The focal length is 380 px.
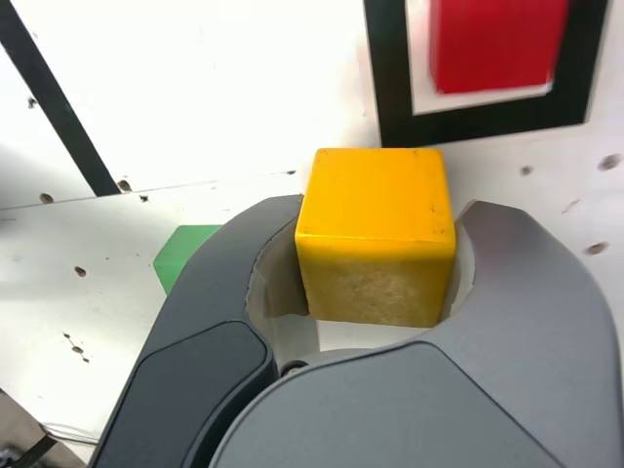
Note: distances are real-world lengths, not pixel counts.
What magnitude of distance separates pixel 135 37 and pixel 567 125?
218mm

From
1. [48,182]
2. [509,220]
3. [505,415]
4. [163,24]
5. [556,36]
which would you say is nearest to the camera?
[505,415]

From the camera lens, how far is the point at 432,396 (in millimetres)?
55

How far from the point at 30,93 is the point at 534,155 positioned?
0.915ft

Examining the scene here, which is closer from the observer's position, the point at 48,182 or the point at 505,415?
the point at 505,415

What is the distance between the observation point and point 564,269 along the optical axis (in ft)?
0.247

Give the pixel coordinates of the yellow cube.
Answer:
(376, 231)

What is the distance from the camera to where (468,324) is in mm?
66

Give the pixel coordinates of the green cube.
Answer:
(180, 255)

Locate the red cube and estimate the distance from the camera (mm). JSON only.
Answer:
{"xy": [498, 43], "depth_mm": 137}

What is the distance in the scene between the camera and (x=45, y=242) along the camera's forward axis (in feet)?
0.940

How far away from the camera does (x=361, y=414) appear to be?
54 mm

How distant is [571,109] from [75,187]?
291 millimetres

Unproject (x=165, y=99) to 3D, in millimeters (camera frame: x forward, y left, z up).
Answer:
(206, 78, 73)

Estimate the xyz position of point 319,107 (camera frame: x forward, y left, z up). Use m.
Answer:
(0.196, -0.005, 0.066)

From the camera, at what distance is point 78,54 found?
19.9 centimetres

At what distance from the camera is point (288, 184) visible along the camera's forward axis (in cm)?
22.6

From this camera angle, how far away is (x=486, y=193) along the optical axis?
0.210 metres

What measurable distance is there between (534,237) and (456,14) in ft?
0.300

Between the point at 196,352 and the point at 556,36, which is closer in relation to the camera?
the point at 196,352
